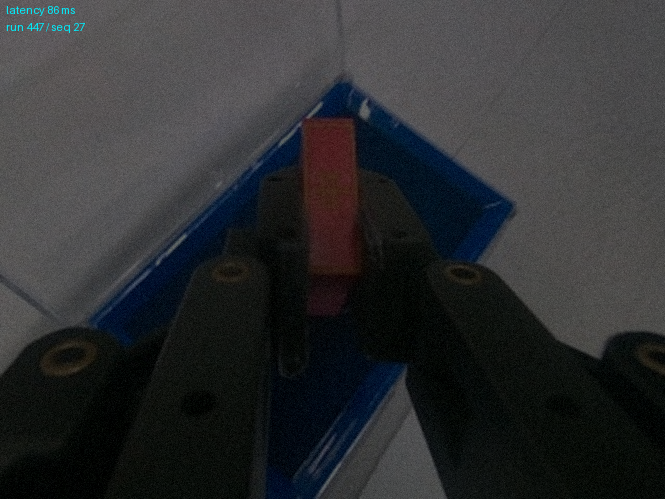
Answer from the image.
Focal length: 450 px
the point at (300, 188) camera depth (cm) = 10.5
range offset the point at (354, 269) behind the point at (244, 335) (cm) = 3.3
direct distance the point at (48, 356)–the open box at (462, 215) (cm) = 14.2
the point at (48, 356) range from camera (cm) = 5.9
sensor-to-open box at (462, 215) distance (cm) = 16.9
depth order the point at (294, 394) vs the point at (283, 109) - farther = point at (283, 109)
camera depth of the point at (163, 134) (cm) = 17.1
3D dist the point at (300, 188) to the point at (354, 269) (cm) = 2.3
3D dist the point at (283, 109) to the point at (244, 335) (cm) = 14.3
